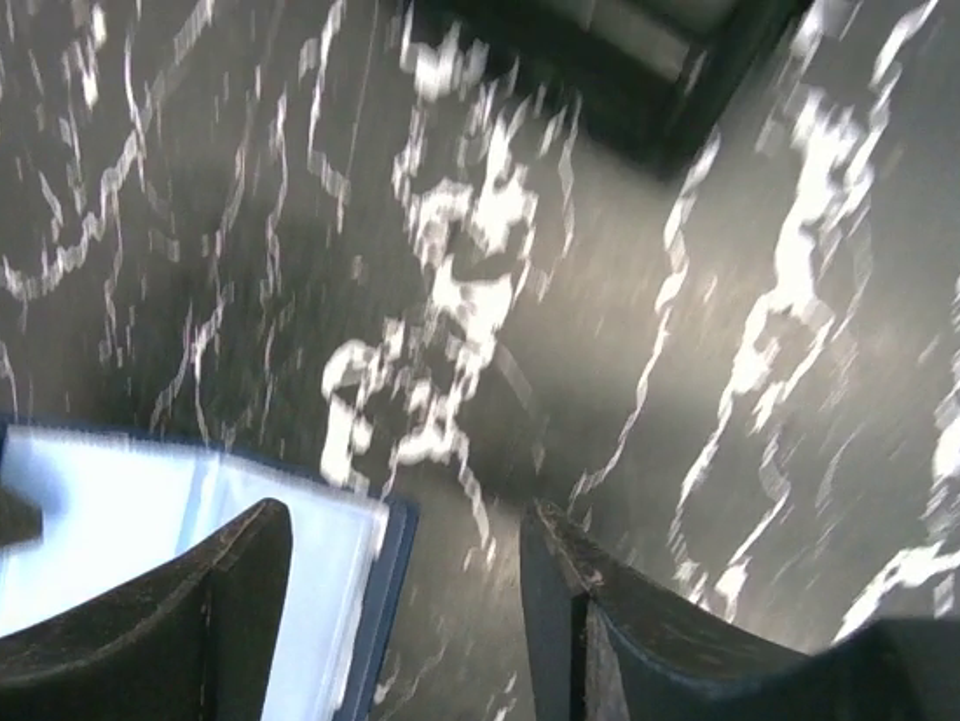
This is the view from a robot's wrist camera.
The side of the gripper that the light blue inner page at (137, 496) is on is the left.
